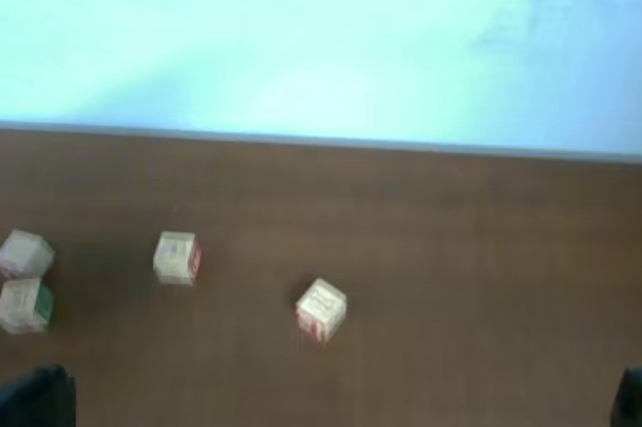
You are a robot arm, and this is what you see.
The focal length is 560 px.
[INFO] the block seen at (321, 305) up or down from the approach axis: down
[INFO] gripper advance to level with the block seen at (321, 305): 30.4 cm
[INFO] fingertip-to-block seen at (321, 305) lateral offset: 1.8 cm to the left
